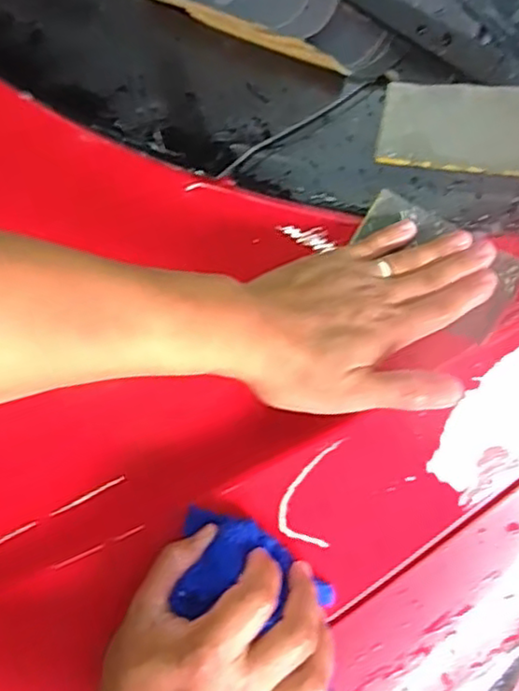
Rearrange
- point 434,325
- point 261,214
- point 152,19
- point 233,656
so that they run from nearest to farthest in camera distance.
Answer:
point 233,656, point 434,325, point 261,214, point 152,19

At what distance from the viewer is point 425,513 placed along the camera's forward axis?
438mm

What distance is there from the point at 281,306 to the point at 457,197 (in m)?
0.166

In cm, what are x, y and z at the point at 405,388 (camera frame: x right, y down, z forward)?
(8.5, 2.4, 37.7)

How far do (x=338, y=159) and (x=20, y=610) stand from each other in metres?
0.386

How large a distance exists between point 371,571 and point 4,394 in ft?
0.845

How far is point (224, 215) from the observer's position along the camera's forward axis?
1.566 feet

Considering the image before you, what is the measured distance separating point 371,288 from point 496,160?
0.144 metres

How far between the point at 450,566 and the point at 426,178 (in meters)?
0.266

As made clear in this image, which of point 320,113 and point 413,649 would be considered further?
point 320,113

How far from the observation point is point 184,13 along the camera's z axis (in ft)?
1.817

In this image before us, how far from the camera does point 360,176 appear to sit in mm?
472

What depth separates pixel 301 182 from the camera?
477mm

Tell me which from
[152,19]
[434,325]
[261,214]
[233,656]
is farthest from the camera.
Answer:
[152,19]

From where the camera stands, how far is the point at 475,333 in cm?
42.6

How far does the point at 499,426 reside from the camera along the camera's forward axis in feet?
1.447

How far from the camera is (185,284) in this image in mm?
363

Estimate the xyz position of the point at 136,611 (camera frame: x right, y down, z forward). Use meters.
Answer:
(-0.072, 0.157, 0.403)

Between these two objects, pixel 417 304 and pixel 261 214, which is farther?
pixel 261 214

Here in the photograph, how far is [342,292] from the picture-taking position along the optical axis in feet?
1.328

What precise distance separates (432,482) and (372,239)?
16.8 centimetres

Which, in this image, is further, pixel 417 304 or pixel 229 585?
pixel 417 304

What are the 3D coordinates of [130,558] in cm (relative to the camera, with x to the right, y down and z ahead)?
(-8.4, 13.8, 44.3)
